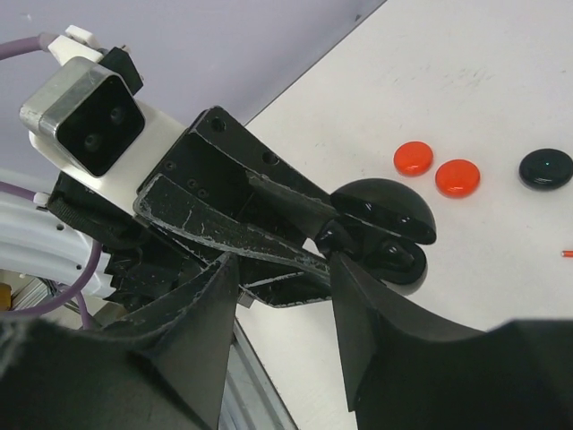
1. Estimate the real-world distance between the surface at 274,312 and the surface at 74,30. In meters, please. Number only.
0.364
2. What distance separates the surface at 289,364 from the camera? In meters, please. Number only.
0.412
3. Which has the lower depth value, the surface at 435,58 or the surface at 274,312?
surface at 274,312
